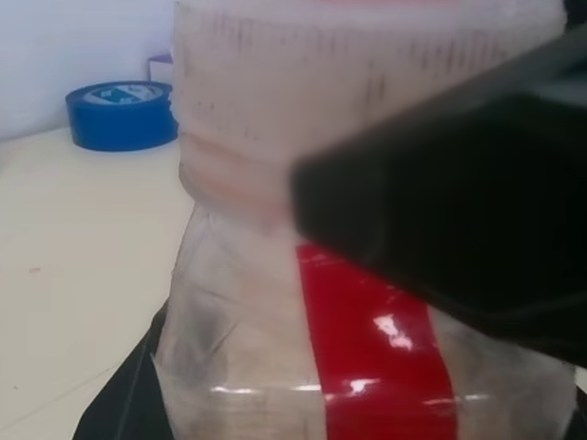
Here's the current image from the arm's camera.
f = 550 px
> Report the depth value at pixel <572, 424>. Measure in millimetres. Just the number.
63
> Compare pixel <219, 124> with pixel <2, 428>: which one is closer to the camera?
pixel <219, 124>
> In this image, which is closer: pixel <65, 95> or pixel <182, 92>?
pixel <182, 92>
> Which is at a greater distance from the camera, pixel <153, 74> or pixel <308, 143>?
pixel <153, 74>
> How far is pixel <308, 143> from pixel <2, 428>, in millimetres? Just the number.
244
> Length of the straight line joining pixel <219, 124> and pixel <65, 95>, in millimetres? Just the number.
591
